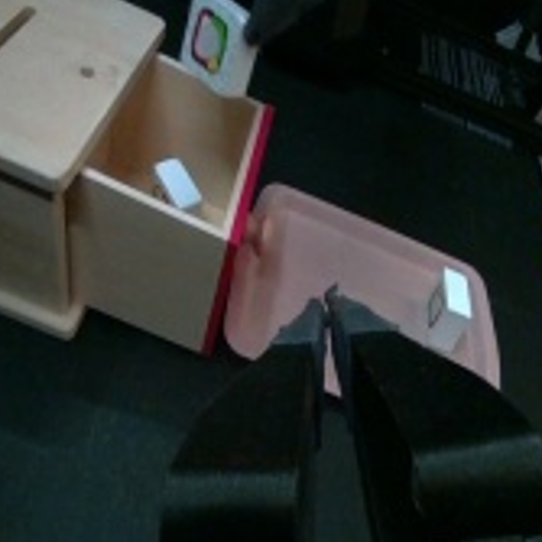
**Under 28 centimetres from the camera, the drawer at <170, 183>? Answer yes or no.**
No

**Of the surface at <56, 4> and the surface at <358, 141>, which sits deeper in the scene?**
The surface at <358, 141> is further away.

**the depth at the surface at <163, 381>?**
Depth: 36.9 centimetres.

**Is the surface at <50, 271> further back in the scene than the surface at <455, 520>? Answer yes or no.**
Yes

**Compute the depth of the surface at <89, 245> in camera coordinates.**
Its depth is about 34.6 centimetres.

